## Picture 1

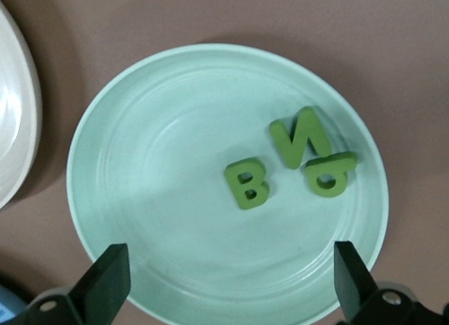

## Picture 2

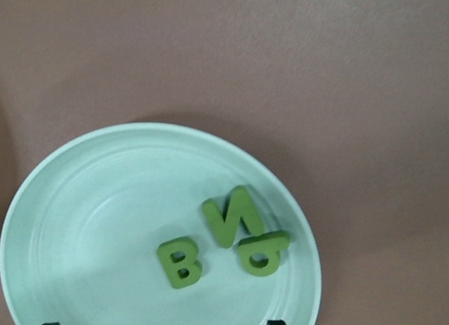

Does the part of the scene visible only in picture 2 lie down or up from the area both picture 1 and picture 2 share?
Up.
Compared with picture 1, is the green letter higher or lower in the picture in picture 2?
Lower.
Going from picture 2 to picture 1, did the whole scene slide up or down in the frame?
Up.
